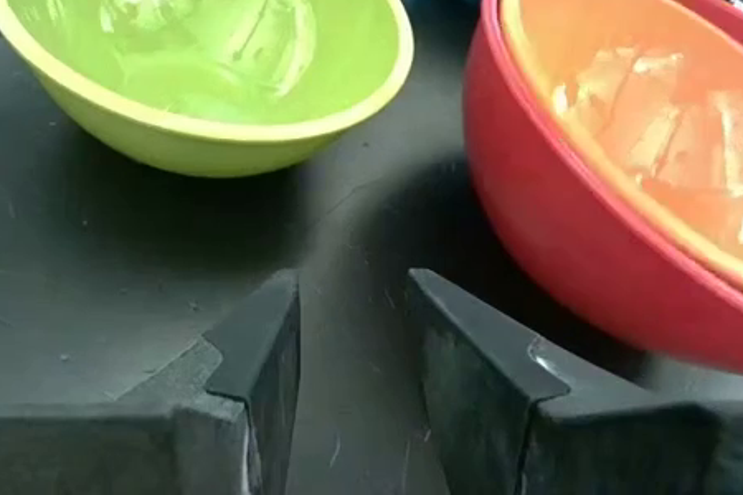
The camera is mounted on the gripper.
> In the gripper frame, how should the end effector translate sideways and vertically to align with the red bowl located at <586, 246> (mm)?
101 millimetres right, 32 millimetres down
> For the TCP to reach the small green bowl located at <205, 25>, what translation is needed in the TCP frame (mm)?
69 millimetres left, 47 millimetres up, 237 millimetres forward
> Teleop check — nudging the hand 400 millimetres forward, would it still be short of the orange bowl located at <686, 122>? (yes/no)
no
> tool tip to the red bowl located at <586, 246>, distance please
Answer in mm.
142 millimetres
